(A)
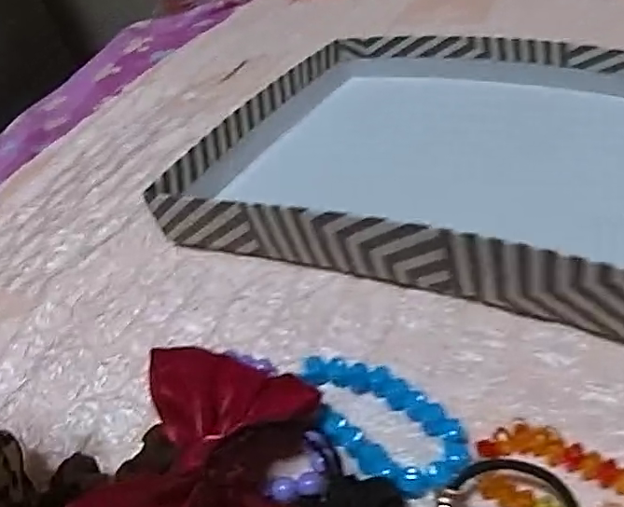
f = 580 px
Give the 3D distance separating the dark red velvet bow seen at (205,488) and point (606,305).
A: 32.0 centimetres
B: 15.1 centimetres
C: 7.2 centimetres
B
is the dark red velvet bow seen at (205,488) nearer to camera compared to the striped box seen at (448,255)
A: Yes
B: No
A
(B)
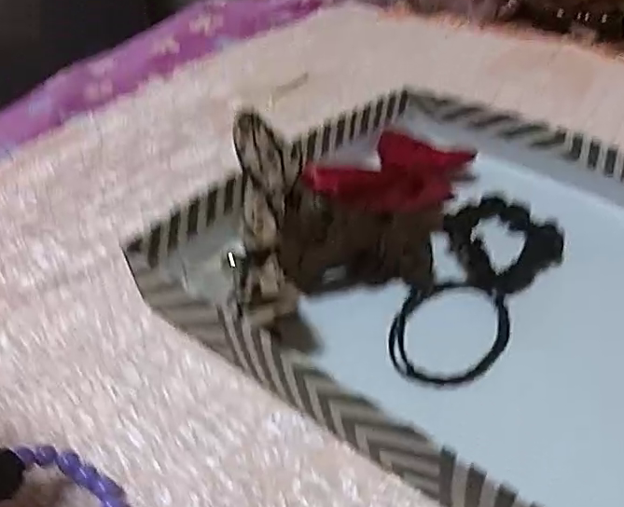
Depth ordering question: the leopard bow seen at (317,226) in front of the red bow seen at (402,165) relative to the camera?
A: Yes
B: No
A
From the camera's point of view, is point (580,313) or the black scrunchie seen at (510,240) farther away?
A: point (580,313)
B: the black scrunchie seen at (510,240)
B
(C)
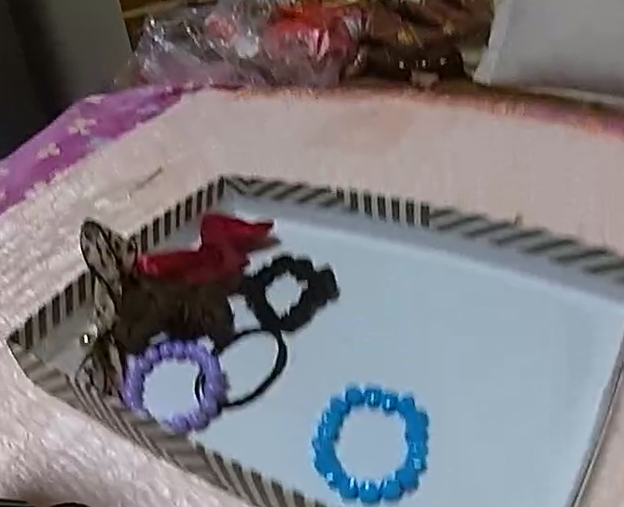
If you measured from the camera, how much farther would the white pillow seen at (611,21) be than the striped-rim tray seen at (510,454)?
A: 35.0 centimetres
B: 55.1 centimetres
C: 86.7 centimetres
B
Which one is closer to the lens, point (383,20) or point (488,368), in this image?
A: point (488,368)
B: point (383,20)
A
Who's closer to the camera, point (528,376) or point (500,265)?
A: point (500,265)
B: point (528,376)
B
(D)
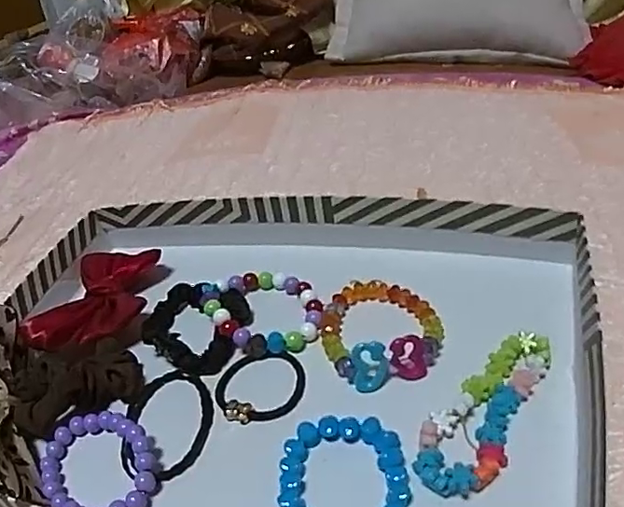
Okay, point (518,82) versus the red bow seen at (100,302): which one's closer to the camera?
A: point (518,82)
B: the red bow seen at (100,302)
B
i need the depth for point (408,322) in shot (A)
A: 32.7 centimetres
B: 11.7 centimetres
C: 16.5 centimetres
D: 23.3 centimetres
D
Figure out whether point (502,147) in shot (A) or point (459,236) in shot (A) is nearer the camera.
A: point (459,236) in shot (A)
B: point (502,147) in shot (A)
A
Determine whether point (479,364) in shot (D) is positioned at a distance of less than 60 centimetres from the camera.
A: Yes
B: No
A
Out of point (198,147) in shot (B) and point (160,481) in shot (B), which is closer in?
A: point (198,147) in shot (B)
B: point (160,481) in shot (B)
B
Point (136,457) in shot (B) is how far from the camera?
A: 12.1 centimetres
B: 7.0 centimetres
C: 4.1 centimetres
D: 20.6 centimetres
D
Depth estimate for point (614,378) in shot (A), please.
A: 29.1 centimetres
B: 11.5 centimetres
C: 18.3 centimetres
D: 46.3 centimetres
C
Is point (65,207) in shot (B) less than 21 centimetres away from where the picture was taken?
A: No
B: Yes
A
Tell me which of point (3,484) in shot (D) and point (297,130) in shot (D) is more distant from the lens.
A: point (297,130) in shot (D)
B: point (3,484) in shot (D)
A
